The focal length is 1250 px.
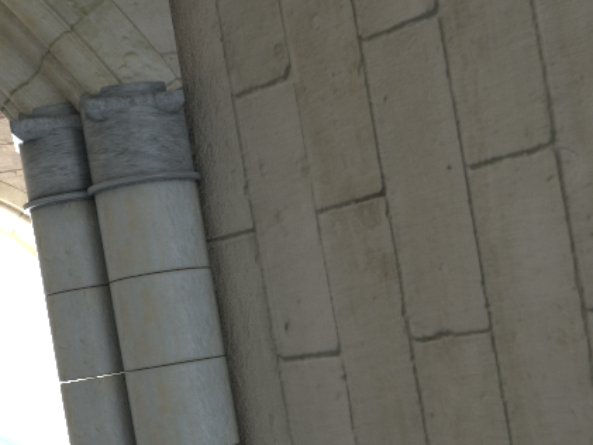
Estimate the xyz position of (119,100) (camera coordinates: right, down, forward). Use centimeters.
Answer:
(-43, -30, 322)

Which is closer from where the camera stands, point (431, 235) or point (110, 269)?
point (431, 235)

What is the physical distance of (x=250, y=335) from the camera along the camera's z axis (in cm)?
325

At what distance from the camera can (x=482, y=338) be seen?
261 cm

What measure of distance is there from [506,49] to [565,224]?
0.38 m

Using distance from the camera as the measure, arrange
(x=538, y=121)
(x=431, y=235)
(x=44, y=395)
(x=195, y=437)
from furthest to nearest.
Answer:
1. (x=44, y=395)
2. (x=195, y=437)
3. (x=431, y=235)
4. (x=538, y=121)

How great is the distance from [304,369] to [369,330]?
0.27 m

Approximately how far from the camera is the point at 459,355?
2661 millimetres

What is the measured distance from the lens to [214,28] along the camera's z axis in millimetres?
3270

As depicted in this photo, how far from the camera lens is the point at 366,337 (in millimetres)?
2893

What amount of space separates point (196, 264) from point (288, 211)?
11.9 inches

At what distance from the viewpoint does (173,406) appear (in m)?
3.14

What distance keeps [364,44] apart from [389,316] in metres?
0.61

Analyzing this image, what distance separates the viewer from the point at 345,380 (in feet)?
9.72

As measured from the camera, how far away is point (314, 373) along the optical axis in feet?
10.0

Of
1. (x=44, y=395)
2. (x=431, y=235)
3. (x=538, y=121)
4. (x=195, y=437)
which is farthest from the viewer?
(x=44, y=395)

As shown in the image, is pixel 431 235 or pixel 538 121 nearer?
pixel 538 121

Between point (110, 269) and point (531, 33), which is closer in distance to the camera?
point (531, 33)

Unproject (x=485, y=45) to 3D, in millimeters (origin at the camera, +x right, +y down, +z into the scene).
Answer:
(384, -359, 2553)

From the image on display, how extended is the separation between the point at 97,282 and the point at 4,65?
1.99 feet

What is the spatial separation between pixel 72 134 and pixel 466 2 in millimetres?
1217

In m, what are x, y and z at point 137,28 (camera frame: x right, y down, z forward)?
(-0.40, -0.48, 3.29)

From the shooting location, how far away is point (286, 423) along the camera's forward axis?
3.15m
